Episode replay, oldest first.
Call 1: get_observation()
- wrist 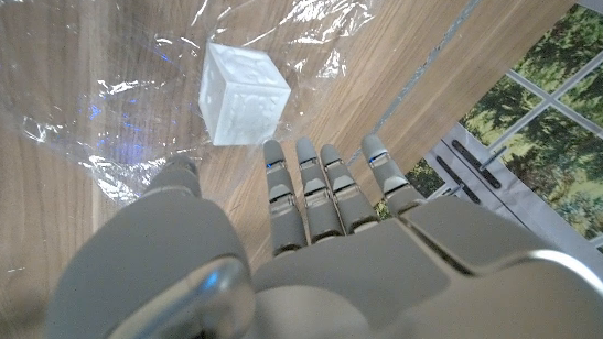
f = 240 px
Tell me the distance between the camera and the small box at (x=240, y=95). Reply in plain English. The depth of the small box at (x=240, y=95) is 17.6 cm.
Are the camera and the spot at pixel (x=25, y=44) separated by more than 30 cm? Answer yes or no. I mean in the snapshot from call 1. No
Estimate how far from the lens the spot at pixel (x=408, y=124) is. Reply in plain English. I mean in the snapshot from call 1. The spot at pixel (x=408, y=124) lies at roughly 45.1 cm from the camera.
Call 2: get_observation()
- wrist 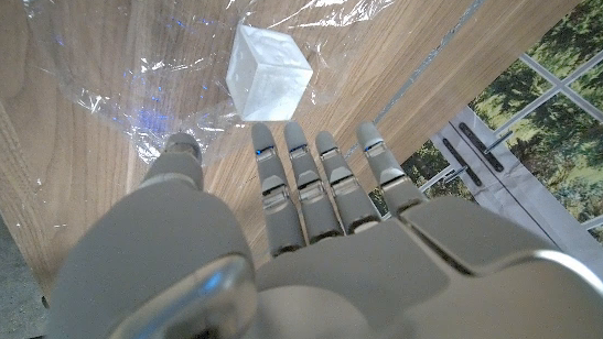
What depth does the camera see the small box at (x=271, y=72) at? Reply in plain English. The small box at (x=271, y=72) appears at a camera distance of 19.6 cm.
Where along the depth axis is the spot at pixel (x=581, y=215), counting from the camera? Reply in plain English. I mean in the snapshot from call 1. The spot at pixel (x=581, y=215) is at a depth of 41.3 cm.
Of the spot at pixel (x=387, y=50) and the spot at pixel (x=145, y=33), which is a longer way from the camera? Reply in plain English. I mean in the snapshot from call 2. Of the pair the spot at pixel (x=387, y=50) and the spot at pixel (x=145, y=33), the one farther out is the spot at pixel (x=387, y=50).
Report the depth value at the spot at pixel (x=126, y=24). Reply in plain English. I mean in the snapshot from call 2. The distance between the lens and the spot at pixel (x=126, y=24) is 17.3 cm.
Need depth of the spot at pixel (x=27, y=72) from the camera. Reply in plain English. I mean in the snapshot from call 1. The z-distance from the camera to the spot at pixel (x=27, y=72) is 15.0 cm.
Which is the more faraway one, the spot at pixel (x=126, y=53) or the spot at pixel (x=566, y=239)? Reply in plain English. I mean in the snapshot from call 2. Between the spot at pixel (x=126, y=53) and the spot at pixel (x=566, y=239), the object deeper in the scene is the spot at pixel (x=566, y=239).
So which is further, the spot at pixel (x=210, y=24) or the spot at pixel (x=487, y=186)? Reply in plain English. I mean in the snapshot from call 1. Depth comparison of the spot at pixel (x=210, y=24) and the spot at pixel (x=487, y=186): the farther is the spot at pixel (x=487, y=186).
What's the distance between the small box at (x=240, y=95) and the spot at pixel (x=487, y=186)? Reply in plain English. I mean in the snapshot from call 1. The straight-line distance between the small box at (x=240, y=95) and the spot at pixel (x=487, y=186) is 53.8 cm.
